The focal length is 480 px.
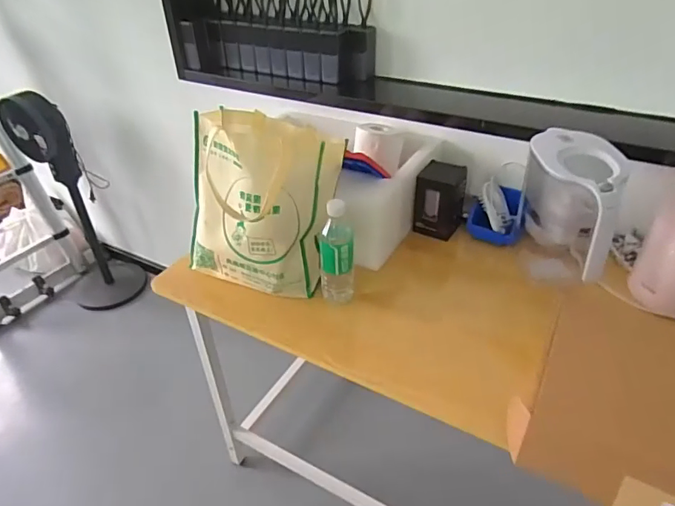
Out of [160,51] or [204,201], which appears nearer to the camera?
[204,201]

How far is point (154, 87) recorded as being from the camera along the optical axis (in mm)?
1823

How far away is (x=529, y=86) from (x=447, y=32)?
0.782ft

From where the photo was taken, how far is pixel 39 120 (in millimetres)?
1731

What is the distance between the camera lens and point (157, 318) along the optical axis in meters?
1.845

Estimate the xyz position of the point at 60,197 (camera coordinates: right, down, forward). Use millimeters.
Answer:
(-1262, -256, 2209)

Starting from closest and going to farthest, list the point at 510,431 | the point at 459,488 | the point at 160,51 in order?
the point at 510,431 < the point at 459,488 < the point at 160,51

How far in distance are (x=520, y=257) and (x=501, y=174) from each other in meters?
0.202

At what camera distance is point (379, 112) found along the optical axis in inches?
48.00

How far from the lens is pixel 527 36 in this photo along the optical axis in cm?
104.8

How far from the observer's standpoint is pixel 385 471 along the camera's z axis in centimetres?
107.8

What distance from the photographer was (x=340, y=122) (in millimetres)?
1206

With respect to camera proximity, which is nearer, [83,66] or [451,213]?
[451,213]

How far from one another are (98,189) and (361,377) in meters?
1.576

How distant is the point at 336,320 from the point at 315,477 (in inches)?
18.47

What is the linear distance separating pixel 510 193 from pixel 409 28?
1.613 ft

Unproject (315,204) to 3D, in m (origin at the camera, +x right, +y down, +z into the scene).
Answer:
(-0.041, -0.088, 0.882)

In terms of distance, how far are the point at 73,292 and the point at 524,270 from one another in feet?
6.099

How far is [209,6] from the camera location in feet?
4.894

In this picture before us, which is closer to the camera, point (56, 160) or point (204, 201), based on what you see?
point (204, 201)

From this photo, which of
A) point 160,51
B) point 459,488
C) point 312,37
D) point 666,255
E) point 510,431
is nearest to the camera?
point 510,431

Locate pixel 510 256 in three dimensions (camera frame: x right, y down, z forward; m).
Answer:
(0.367, 0.008, 1.032)

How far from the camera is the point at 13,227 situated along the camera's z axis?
2.257 metres
